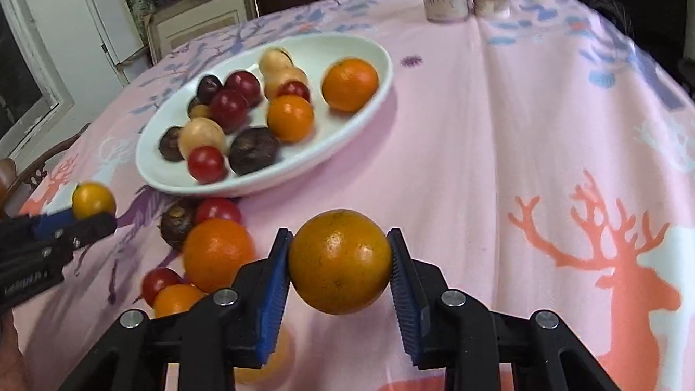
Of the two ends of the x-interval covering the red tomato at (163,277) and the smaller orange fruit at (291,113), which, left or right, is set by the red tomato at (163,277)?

Left.

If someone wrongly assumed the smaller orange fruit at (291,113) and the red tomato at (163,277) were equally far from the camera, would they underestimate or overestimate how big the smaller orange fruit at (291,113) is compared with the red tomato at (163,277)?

Underestimate.

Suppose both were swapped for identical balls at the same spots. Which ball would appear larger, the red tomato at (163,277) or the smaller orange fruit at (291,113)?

The red tomato.

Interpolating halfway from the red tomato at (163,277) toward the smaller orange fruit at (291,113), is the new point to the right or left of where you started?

Right.

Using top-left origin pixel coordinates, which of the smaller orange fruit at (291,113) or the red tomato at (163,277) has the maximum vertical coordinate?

The red tomato.

